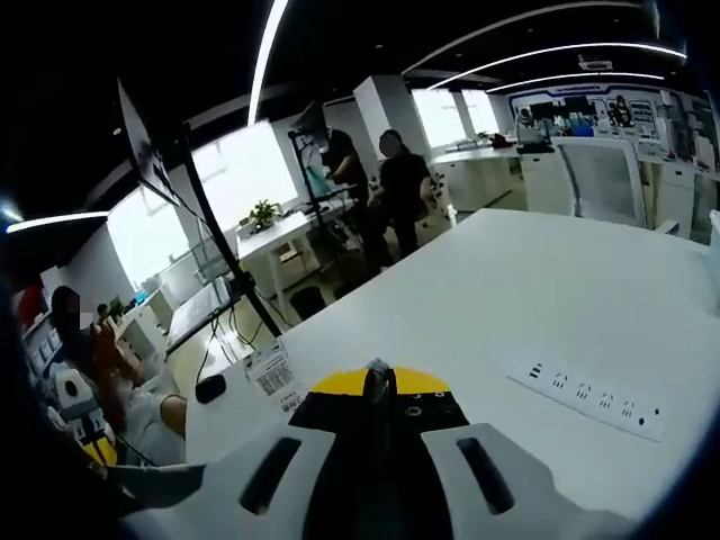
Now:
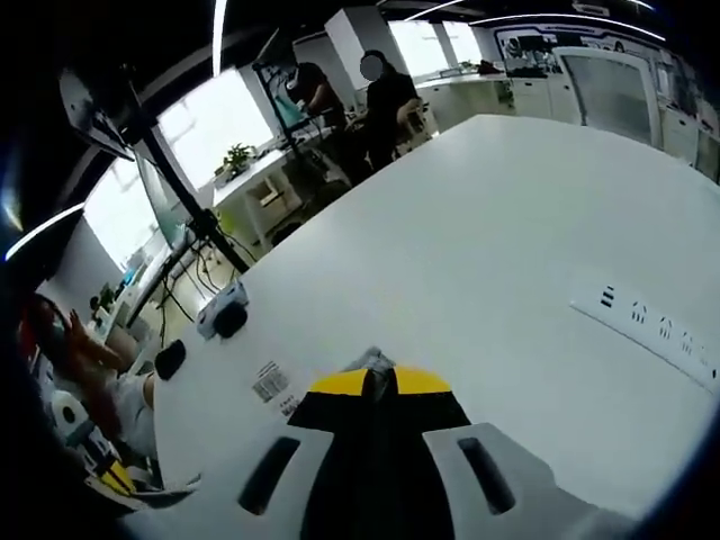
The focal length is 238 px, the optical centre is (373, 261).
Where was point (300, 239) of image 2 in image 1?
[331, 315]
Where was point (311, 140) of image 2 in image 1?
[334, 210]
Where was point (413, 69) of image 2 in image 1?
[433, 140]
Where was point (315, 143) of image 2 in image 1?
[338, 214]
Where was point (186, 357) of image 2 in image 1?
[226, 390]
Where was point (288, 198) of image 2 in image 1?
[307, 259]
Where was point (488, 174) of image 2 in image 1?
[476, 277]
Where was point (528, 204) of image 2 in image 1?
[498, 303]
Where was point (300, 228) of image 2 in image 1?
[331, 306]
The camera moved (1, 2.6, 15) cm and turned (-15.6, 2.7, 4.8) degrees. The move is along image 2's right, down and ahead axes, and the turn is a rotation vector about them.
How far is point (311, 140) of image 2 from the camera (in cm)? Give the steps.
In image 1: (334, 210)
Lens distortion: too large to triangulate
Estimated depth ≈ 167.5 cm
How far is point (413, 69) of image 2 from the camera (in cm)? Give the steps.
In image 1: (433, 140)
Lens distortion: too large to triangulate
Estimated depth ≈ 357.0 cm
